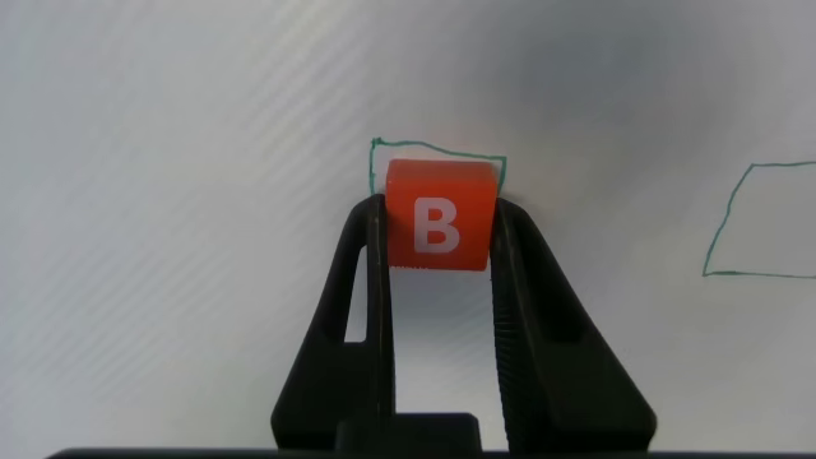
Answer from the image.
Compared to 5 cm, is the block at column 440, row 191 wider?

no

